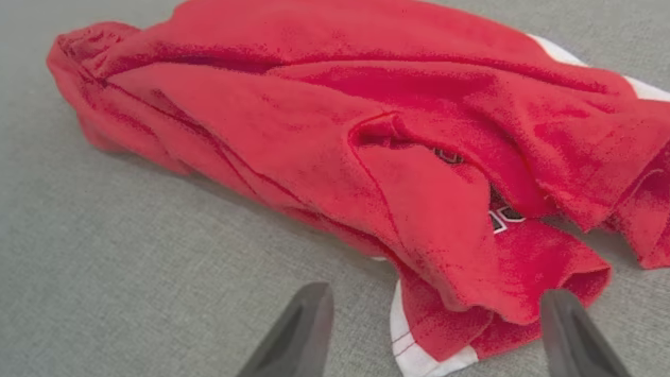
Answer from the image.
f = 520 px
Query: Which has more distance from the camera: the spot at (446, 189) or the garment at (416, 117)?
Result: garment at (416, 117)
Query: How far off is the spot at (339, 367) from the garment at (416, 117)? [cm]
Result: 10.1
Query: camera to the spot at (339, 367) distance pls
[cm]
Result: 18.9
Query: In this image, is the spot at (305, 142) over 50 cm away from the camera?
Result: no
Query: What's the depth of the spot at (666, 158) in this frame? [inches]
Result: 7.0
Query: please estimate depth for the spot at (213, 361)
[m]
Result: 0.206
